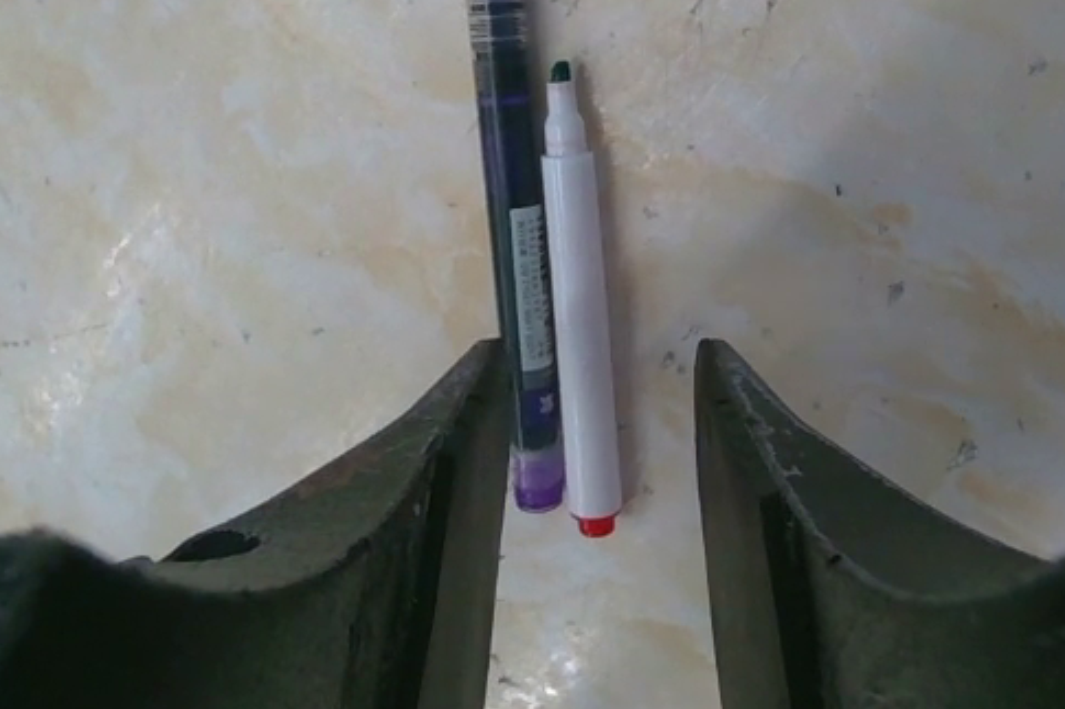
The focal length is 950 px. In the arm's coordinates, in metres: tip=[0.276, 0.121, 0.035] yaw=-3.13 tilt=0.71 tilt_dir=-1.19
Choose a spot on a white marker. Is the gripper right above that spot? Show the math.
White marker: at (572, 216)
Going straight down, the gripper lands at: (643, 317)
Gap right in the image ~ -0.010 m
Gap up in the image ~ 0.019 m
Image right, in the arm's axes = (cos(yaw), sin(yaw)) = (cos(-3.13), sin(-3.13)) = (-1.000, -0.012)
Image up, in the arm's axes = (-sin(yaw), cos(yaw)) = (0.012, -1.000)
Move = gap right * image right + gap up * image up = -0.010 * (-1.000, -0.012) + 0.019 * (0.012, -1.000) = (0.010, -0.019) m
Goal = tip + move = (0.276, 0.121) + (0.010, -0.019) = (0.286, 0.102) m
Length of the move = sqrt(0.010**2 + (-0.019)**2) = 0.021 m
Lined up (within 0.02 m)? 0.021 >= 0.02, so no
